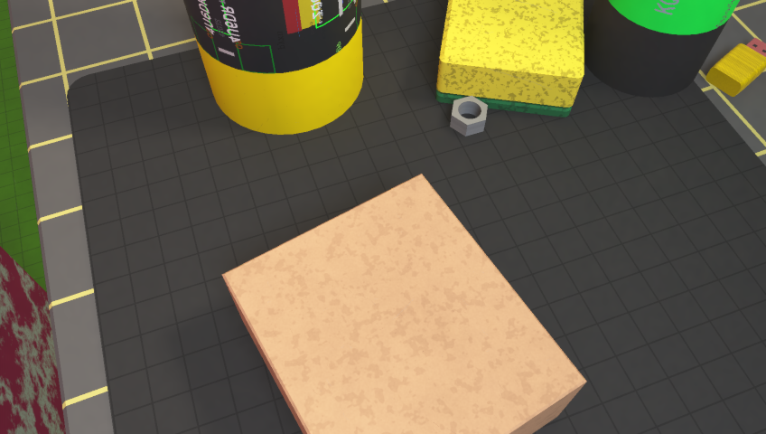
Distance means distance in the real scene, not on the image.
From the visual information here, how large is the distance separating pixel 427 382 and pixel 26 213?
1.335 meters

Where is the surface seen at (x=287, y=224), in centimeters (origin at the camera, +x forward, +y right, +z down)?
(28.0, -4.1, 0.3)

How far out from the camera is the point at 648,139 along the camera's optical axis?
12.03 inches

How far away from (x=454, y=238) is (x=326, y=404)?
0.072 m

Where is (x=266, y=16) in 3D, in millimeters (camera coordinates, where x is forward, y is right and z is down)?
(247, -45, -76)

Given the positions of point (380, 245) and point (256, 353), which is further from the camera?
point (256, 353)

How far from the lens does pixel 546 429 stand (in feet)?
0.768

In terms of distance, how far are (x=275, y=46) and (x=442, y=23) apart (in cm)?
12.1

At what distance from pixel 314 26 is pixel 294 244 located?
9.1 centimetres

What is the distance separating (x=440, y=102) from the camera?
318mm

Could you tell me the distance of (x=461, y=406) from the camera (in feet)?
0.646

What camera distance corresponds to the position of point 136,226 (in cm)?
27.9

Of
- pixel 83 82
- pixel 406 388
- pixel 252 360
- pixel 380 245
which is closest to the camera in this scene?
pixel 406 388

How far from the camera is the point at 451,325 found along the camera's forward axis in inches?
8.31

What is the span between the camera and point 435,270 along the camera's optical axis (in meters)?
0.222

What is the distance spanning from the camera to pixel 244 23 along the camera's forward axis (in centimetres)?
25.0

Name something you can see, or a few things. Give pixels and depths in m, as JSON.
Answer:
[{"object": "nut", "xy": [469, 108], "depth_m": 0.311}, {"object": "box", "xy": [400, 326], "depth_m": 0.211}]
